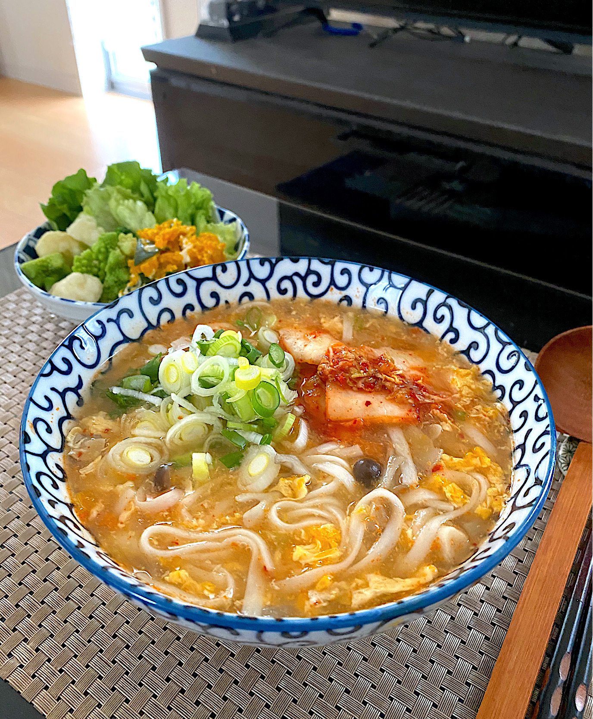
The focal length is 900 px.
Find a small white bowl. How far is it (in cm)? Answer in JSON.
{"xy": [79, 306], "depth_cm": 45.7}
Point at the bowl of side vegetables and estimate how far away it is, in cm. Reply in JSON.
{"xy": [122, 236], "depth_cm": 50.0}
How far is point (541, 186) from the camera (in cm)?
63.3
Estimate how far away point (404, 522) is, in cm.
35.3
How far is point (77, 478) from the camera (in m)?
0.36
